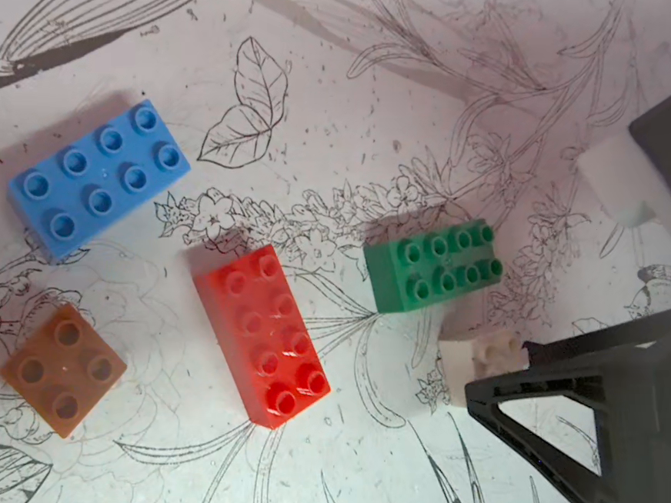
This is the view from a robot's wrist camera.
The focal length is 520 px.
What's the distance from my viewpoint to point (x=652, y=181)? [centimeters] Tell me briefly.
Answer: Along the camera's viewing axis, point (x=652, y=181) is 20.4 cm out.
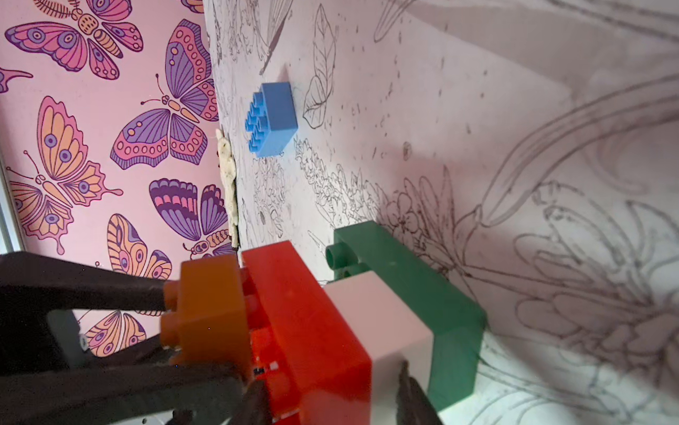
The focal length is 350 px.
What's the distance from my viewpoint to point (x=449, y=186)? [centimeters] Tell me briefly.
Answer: Along the camera's viewing axis, point (x=449, y=186) is 10.9 cm out.
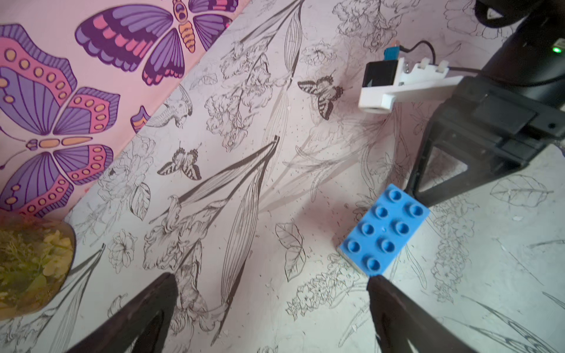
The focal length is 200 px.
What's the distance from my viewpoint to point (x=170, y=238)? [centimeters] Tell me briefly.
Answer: Along the camera's viewing axis, point (x=170, y=238) is 31.0 cm out.
